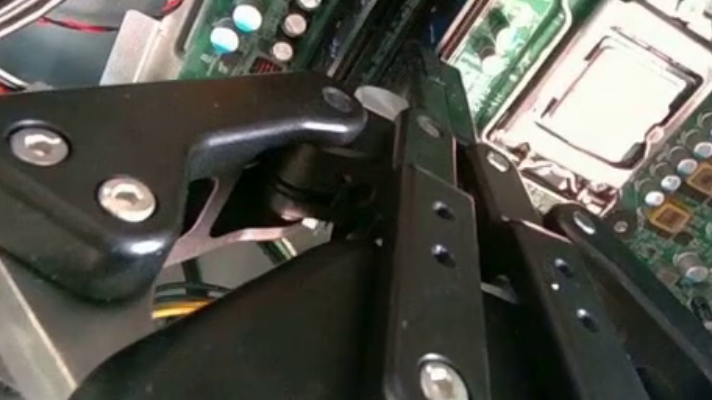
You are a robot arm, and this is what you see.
Tell me if the processor socket would slide into a 2.8 cm opening without touching the sides. Return a boolean. Answer: False
What depth would a depth sensor at the camera report for the processor socket? Measure in centimeters. Answer in a sentence. Answer: Its depth is about 18.7 cm.
